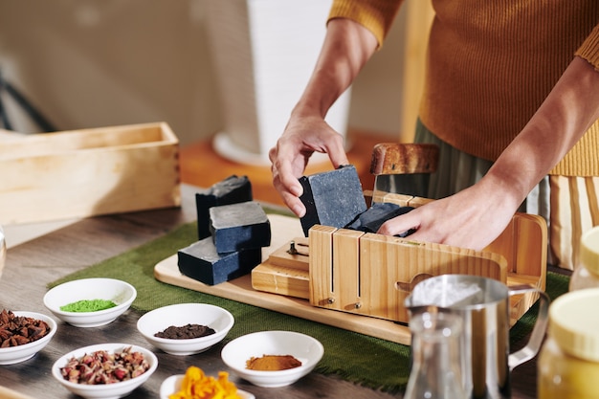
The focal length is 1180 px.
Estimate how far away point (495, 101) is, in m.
1.27
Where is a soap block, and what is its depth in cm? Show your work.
Pixel: (215, 262)
Edge pixels: (177, 261), (259, 263)
Size in the image = √((259 − 177)² + (263 − 261)²) = 82 px
Real size ≈ 8.3 cm
Depth = focal length × real size ÷ size in the image = 1180 × 8.3 ÷ 82 = 119.4 cm
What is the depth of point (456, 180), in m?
1.32
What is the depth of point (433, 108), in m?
1.36
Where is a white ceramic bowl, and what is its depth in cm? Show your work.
Pixel: (273, 347)
Edge pixels: (222, 358), (323, 353)
Size in the image = √((323 − 222)² + (358 − 353)²) = 101 px
Real size ≈ 8.8 cm
Depth = focal length × real size ÷ size in the image = 1180 × 8.8 ÷ 101 = 102.8 cm
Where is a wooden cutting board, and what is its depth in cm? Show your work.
Pixel: (278, 300)
Edge pixels: (162, 260), (409, 331)
Size in the image = √((409 − 162)² + (331 − 260)²) = 257 px
Real size ≈ 24.8 cm
Depth = focal length × real size ÷ size in the image = 1180 × 24.8 ÷ 257 = 113.9 cm
